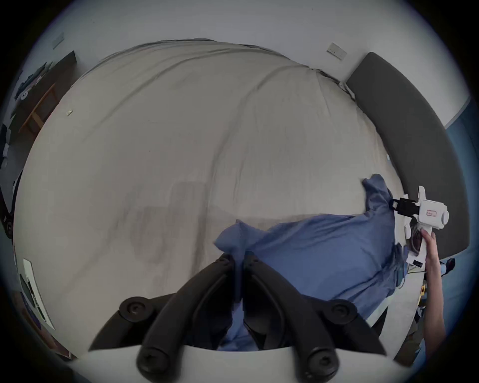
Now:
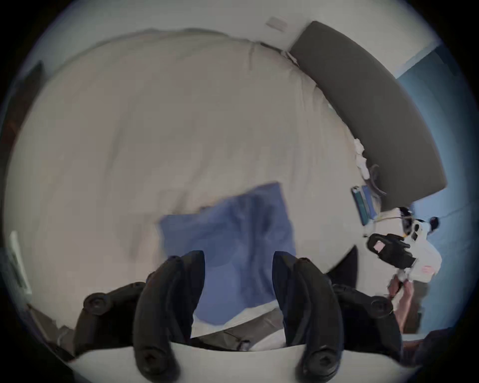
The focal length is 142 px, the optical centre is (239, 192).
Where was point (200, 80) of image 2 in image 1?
[290, 127]
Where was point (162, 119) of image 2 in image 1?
[258, 196]
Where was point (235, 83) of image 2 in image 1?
[323, 136]
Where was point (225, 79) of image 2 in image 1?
[312, 128]
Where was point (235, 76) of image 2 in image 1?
[319, 123]
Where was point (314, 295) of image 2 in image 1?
on the gripper
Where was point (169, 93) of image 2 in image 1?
[259, 146]
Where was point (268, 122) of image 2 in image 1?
[354, 198]
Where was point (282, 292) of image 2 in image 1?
on the gripper
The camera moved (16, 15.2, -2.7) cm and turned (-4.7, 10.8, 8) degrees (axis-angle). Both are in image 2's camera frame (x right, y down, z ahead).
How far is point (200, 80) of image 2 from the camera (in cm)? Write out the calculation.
Match in image 1: (290, 127)
Lens distortion: too large to triangulate
Estimated depth ≈ 34.1 cm
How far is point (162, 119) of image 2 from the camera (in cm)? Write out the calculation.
Match in image 1: (258, 196)
Lens distortion: too large to triangulate
Estimated depth ≈ 26.2 cm
